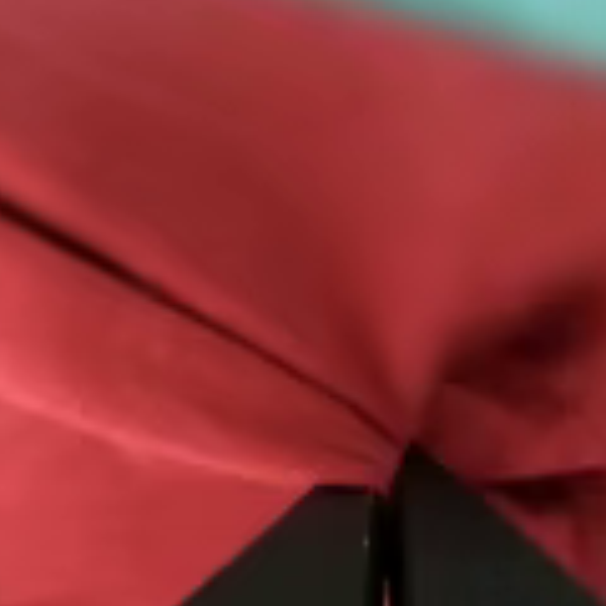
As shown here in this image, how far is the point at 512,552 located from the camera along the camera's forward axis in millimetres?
126

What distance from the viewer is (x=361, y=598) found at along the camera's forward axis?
0.132 meters

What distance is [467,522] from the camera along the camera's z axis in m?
0.135

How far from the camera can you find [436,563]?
127 millimetres

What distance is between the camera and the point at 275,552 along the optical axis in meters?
0.128

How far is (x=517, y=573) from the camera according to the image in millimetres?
121

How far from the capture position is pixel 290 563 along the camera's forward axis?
0.126 metres

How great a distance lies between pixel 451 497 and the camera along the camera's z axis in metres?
0.142

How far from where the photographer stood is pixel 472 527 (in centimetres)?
13.3
